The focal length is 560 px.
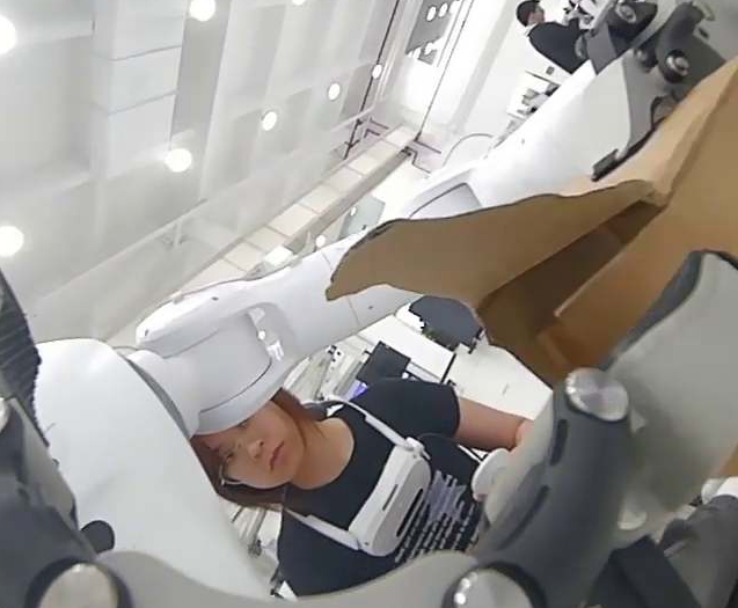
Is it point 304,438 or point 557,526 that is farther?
point 304,438

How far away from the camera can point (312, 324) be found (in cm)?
52.8

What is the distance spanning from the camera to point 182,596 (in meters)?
0.062

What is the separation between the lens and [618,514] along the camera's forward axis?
0.233 feet

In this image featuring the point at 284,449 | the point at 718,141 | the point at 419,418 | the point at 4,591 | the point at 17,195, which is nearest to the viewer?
the point at 4,591

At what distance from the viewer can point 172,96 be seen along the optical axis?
437.9 cm

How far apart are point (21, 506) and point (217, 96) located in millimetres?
5072

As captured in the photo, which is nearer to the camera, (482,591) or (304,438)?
(482,591)

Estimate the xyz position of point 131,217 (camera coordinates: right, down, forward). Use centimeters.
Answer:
(-213.8, -77.9, 476.6)

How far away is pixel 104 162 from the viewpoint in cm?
420.9

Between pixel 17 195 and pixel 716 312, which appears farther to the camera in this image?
pixel 17 195

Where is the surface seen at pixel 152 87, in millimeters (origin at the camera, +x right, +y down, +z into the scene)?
(-1770, -1769, 4197)

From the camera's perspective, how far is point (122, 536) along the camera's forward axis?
0.328 metres

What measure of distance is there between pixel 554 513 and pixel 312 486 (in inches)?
35.28

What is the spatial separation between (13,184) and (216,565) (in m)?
4.445

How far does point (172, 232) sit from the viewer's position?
5.063m

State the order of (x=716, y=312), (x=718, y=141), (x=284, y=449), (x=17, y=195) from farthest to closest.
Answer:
(x=17, y=195), (x=284, y=449), (x=718, y=141), (x=716, y=312)

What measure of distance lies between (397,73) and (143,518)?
251.51 inches

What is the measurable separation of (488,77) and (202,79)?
293.1 cm

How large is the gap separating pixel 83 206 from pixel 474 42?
13.417ft

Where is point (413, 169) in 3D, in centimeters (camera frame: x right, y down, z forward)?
(51.8, -157.4, 634.8)

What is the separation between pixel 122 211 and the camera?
4646 millimetres

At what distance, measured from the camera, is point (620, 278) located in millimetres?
142
